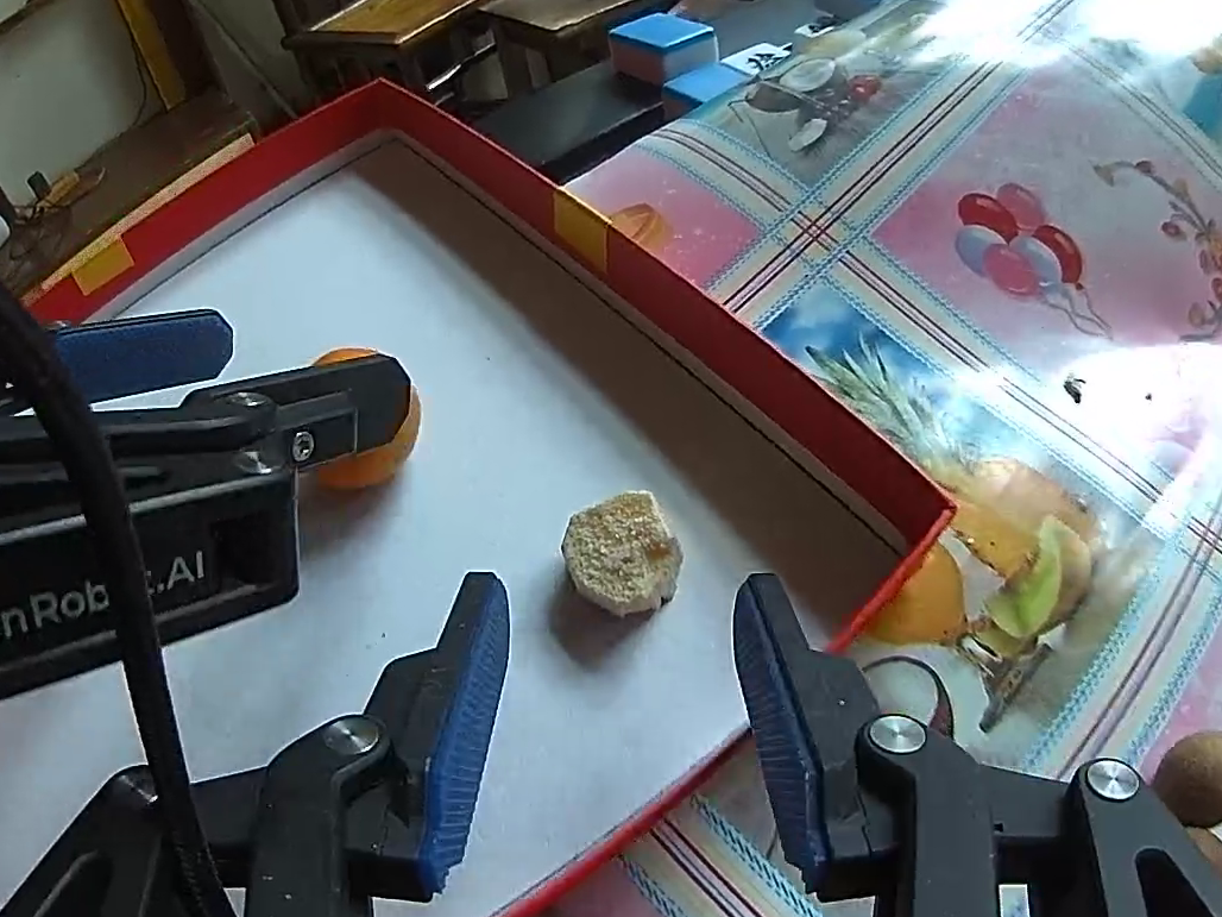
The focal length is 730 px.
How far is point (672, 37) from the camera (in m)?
0.281
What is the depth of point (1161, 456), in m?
0.161
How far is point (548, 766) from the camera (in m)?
0.136
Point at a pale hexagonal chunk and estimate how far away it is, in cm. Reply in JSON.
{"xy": [619, 546], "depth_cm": 14.8}
